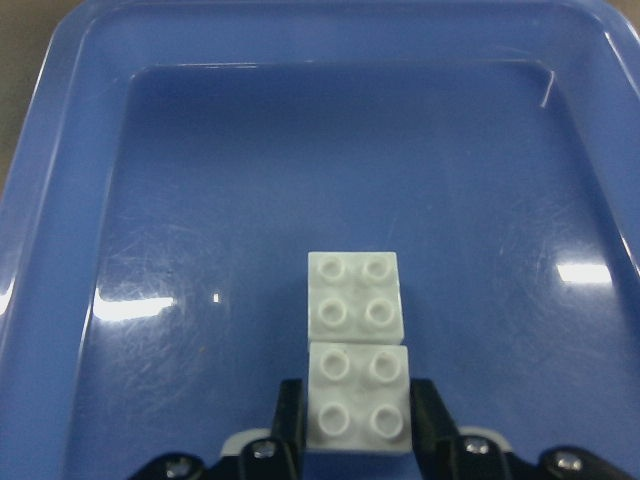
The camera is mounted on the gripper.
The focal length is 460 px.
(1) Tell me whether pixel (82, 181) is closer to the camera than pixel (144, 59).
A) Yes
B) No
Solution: A)
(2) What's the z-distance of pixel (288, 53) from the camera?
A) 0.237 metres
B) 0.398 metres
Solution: A)
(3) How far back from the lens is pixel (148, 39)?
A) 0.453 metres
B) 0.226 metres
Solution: B)
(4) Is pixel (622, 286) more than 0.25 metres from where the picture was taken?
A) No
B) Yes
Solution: A)
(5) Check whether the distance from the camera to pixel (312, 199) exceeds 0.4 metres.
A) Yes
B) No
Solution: B)
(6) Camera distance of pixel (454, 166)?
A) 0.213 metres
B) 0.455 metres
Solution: A)
